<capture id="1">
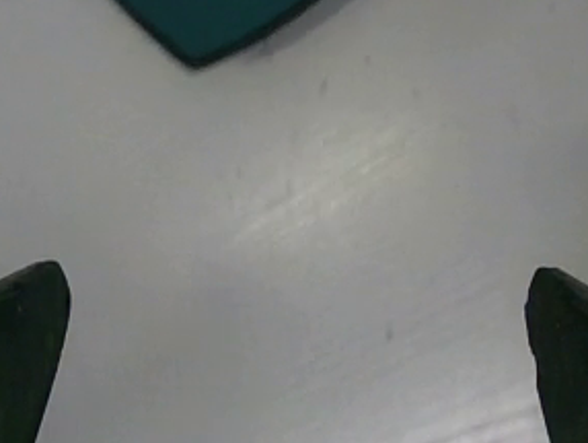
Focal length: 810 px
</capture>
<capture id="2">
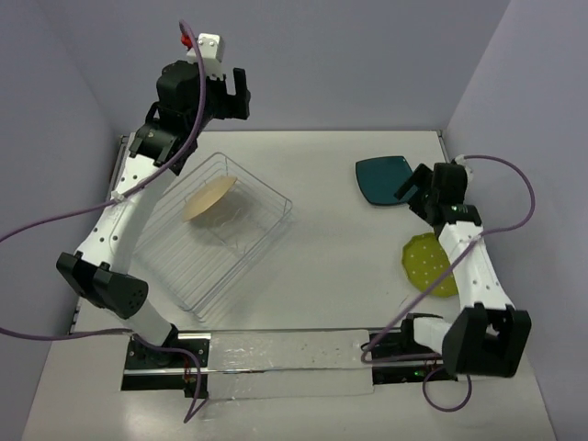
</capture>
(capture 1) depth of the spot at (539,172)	11.0 inches
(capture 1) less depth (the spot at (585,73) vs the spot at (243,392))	the spot at (585,73)
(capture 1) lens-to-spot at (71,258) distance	14.7 inches
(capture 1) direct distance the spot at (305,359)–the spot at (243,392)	1.3 inches
